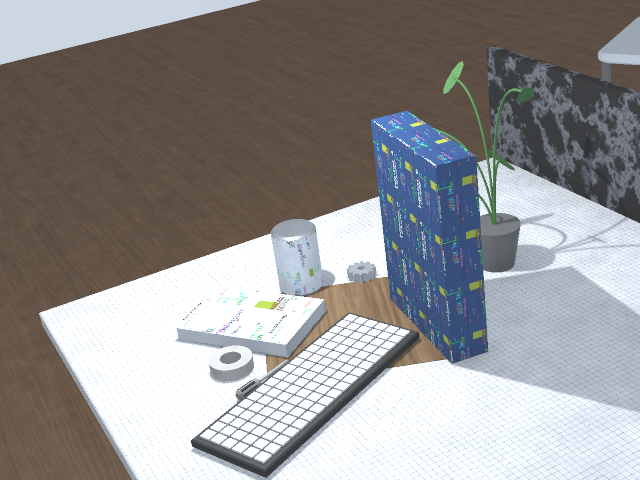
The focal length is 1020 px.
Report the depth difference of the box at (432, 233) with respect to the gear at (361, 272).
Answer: -0.31 m.
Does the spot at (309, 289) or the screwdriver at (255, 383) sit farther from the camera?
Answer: The spot at (309, 289).
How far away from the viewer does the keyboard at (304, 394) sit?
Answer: 1.40 m.
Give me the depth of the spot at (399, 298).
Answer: 1.59 m.
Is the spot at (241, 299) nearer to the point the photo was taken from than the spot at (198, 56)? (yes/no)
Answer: Yes.
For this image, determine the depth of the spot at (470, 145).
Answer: 3.75 m.
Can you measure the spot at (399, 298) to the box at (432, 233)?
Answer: 0.23 m.
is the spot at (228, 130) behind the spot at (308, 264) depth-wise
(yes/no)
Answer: Yes.
